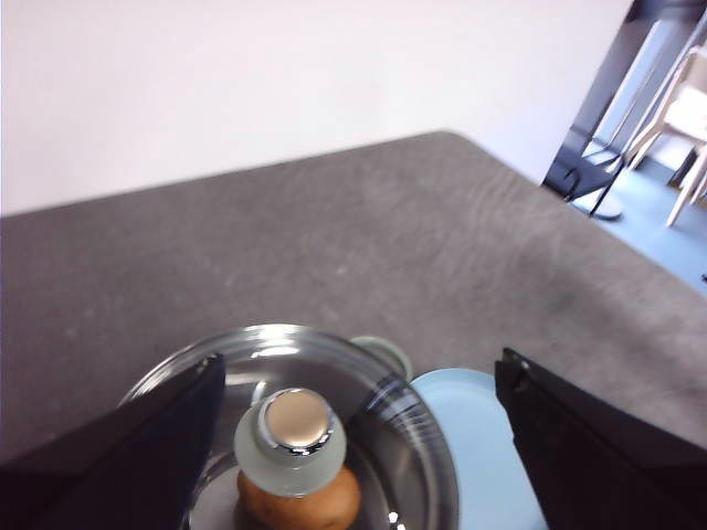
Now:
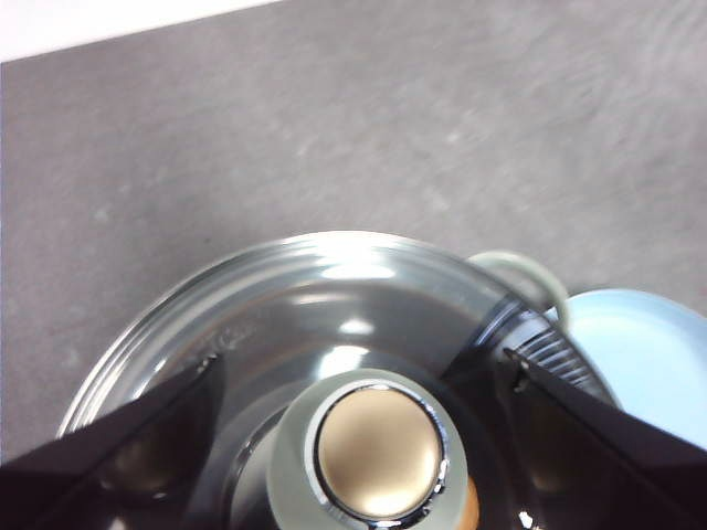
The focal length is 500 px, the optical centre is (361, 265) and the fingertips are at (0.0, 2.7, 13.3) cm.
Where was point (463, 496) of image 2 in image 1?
[340, 453]
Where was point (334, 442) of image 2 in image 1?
[274, 415]
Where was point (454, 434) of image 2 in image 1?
[338, 422]
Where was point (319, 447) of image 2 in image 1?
[267, 418]
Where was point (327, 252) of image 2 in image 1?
[257, 337]
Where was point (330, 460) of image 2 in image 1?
[273, 423]
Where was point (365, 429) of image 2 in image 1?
[290, 410]
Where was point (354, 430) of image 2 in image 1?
[284, 410]
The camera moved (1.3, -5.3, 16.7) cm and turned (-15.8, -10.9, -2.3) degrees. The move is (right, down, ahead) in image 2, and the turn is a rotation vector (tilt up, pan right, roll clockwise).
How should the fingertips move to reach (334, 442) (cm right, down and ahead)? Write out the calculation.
In image 1: (274, 415)
Lens distortion: small
Without the rotation = (274, 415) rotated by (15.8, 10.9, 2.3) degrees = (369, 270)
Parallax in y = 270 - 442 = -172 px
Pixels from centre = 270 - 265 = 5 px
Depth = (focal length * move down - pixels from centre * move ahead) / parallax = (500 * (-5.3) - 5 * 16.7) / (-172) = (-2650 - 83.5) / (-172) = -2733.5 / (-172) = 15.9 cm
Right of the camera = (x - centre x) * depth / focal length = (334 - 361) * 15.9 / 500 = -0.9 cm
Down from the camera = (y - centre y) * depth / focal length = (442 - 265) * 15.9 / 500 = 5.6 cm
From the fingertips = (right, down, depth) - fingertips = (-0.9, 5.6, 15.9) - (0.0, 2.7, 13.3) = (-0.9, 2.9, 2.6) cm
Between the fingers? no
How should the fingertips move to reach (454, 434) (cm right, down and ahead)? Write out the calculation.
In image 1: (338, 422)
Lens distortion: small
Without the rotation = (338, 422) rotated by (15.8, 10.9, 2.3) degrees = (430, 280)
Parallax in y = 280 - 434 = -154 px
Pixels from centre = 280 - 265 = 15 px
Depth = (focal length * move down - pixels from centre * move ahead) / parallax = (500 * (-5.3) - 15 * 16.7) / (-154) = (-2650 - 250.5) / (-154) = -2900.5 / (-154) = 18.8 cm
Right of the camera = (x - centre x) * depth / focal length = (454 - 361) * 18.8 / 500 = 3.5 cm
Down from the camera = (y - centre y) * depth / focal length = (434 - 265) * 18.8 / 500 = 6.4 cm
From the fingertips = (right, down, depth) - fingertips = (3.5, 6.4, 18.8) - (0.0, 2.7, 13.3) = (3.5, 3.7, 5.5) cm
Between the fingers? no
